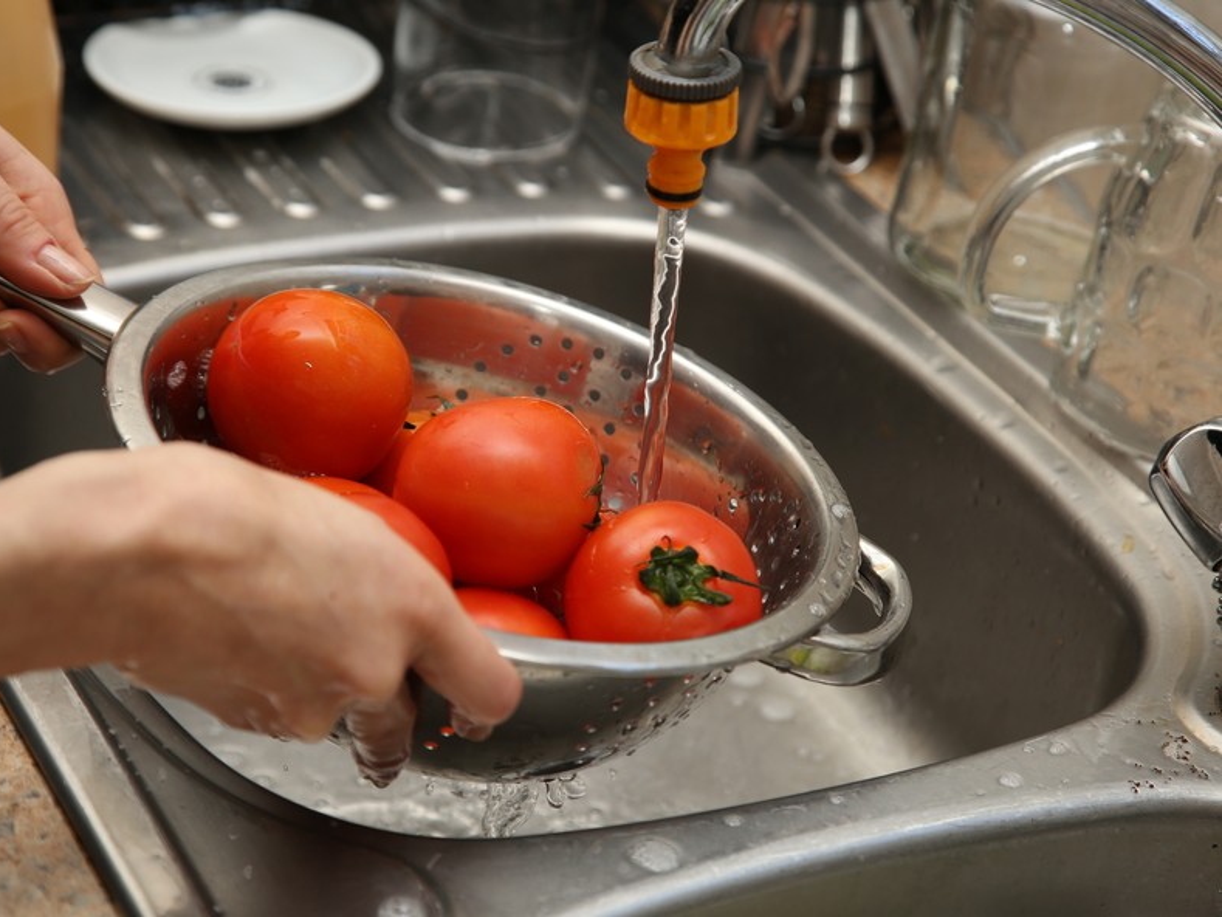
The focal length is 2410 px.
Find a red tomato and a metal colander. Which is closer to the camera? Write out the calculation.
Red tomato: pixel (504, 488), depth ≈ 77.9 cm
Metal colander: pixel (595, 391), depth ≈ 88.0 cm
Depths: 77.9 < 88.0
Answer: red tomato
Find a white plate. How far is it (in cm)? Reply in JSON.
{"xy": [234, 68], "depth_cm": 118.4}
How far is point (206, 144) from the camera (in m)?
1.146
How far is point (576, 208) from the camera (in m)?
1.124
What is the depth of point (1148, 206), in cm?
93.9
